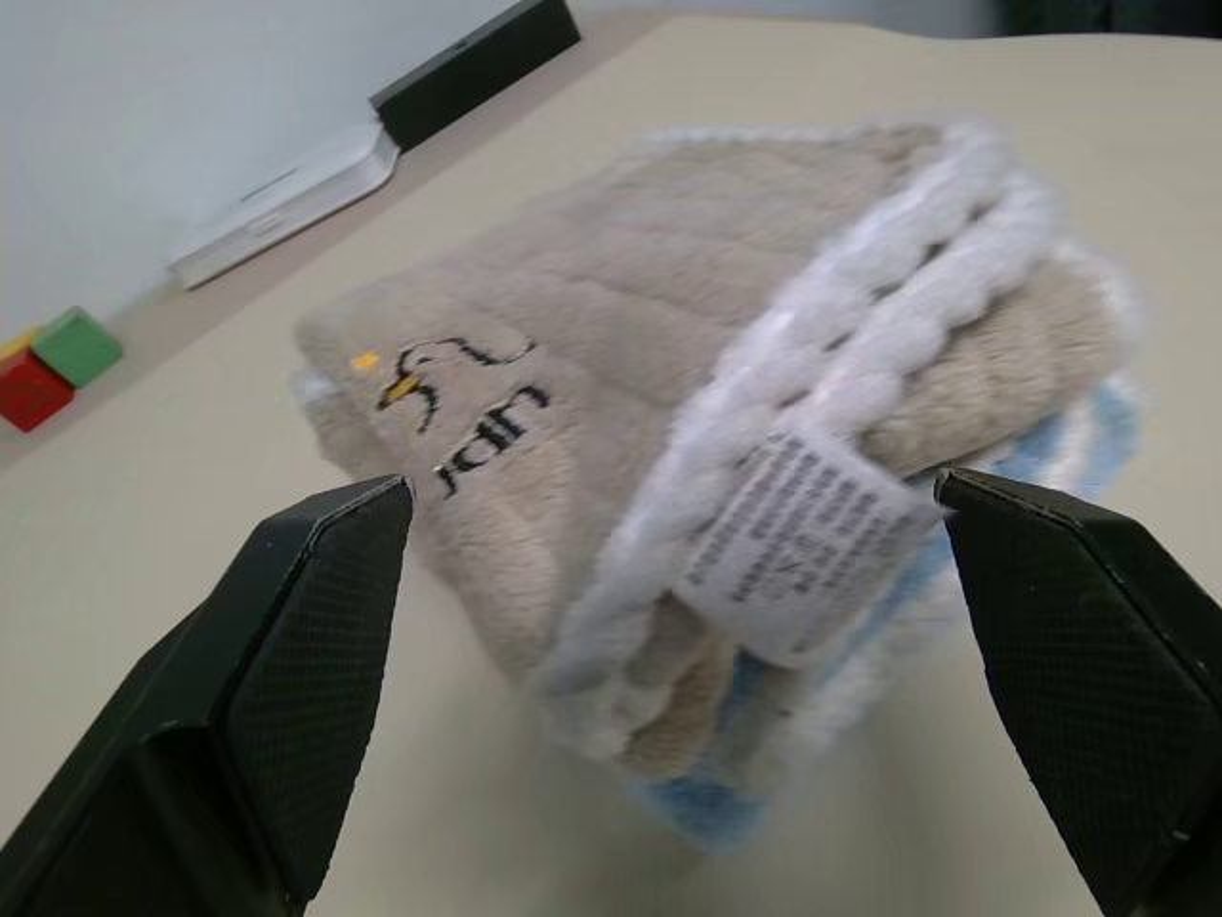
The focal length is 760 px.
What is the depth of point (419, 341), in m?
0.169
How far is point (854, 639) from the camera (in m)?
0.118
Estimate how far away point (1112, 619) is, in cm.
6.7
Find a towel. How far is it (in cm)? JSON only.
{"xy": [575, 381], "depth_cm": 13.8}
